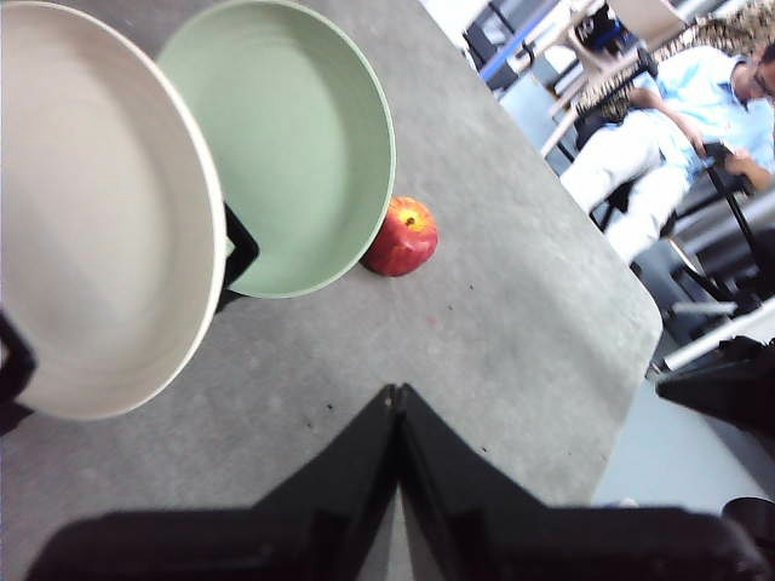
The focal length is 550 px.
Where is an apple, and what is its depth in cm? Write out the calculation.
Pixel: (405, 242)
Edges: (388, 275), (422, 204)
Size in the image = √((422 - 388)² + (275 - 204)²) = 79 px
Actual size ≈ 7.5 cm
Depth = focal length × actual size / size in the image = 550 × 7.5 / 79 = 52.2 cm
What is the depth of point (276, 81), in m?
0.373
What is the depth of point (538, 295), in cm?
68.0
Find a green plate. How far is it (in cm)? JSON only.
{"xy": [286, 102], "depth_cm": 37.5}
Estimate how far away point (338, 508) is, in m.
0.077
